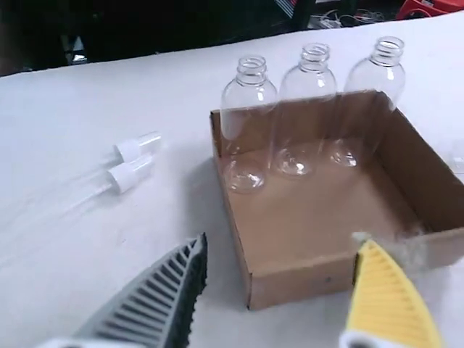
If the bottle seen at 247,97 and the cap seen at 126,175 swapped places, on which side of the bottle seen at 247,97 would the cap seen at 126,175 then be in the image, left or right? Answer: Right
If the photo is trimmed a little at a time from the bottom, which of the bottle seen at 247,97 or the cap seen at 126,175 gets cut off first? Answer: The cap
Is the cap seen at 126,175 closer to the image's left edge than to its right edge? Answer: Yes
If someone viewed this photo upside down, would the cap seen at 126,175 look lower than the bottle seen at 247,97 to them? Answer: No
